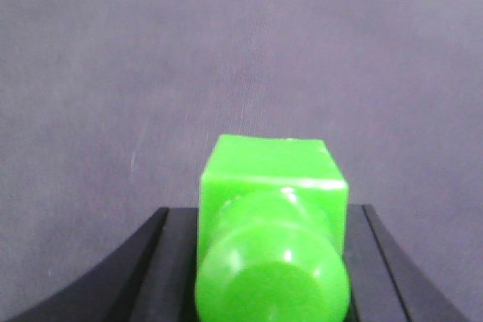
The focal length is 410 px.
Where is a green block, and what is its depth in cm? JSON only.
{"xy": [272, 276], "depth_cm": 7.7}
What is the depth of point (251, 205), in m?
0.088
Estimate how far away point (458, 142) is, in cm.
41.7
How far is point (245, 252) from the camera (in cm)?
7.8
